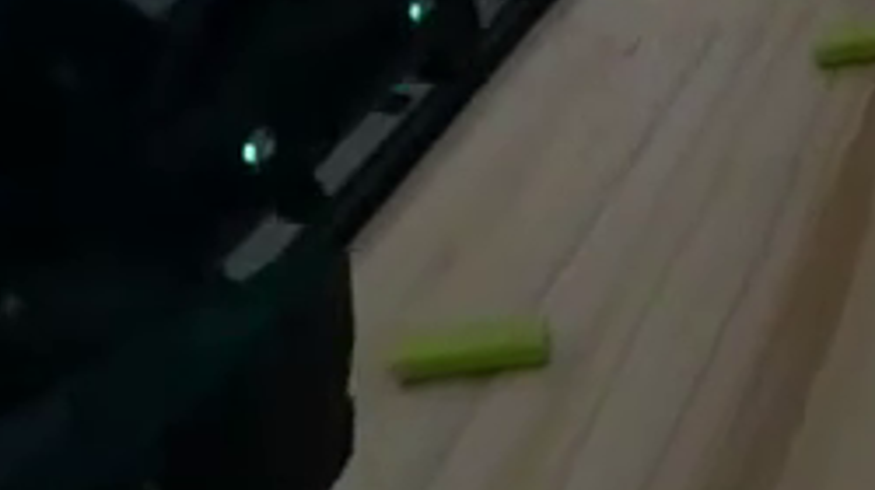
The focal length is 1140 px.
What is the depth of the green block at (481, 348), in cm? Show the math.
True size ≈ 7.8 cm
Edges: (390, 361), (546, 339)
Size in pixels = sqrt((546 - 390)^2 + (361 - 339)^2) = 158 px
Depth = focal length * true size / size in pixels = 1140 * 7.8 / 158 = 56.3 cm
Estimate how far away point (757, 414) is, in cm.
49.8
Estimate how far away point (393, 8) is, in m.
0.292
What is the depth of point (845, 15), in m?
0.743
